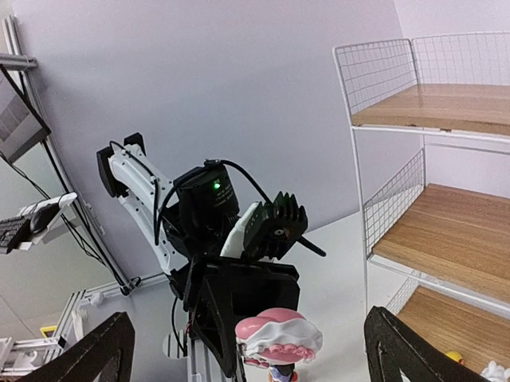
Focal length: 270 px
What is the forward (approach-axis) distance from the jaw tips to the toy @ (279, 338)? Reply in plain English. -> Along the tool axis, the toy @ (279, 338) sits beyond the tool tip by 27 millimeters.
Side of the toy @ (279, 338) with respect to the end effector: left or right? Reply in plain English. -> Relative to my fingers, the toy @ (279, 338) is on my right.
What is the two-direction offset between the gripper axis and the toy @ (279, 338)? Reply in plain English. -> To center the toy @ (279, 338) on the tool axis, the gripper moves 18 millimeters to the right and 49 millimeters down.
